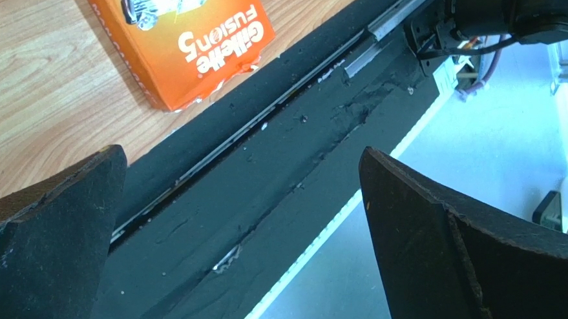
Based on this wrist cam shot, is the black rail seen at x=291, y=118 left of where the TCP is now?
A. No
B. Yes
A

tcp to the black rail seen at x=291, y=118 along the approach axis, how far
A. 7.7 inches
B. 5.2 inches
B

